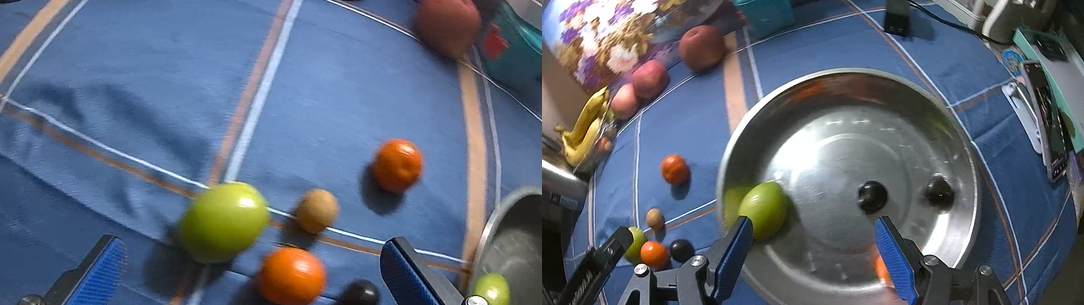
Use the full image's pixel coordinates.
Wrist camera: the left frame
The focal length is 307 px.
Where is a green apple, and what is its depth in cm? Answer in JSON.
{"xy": [223, 220], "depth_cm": 15.1}
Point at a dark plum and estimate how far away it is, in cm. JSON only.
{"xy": [357, 299], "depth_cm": 15.3}
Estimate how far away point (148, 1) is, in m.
0.26
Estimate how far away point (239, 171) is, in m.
0.20
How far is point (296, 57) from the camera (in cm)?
24.7
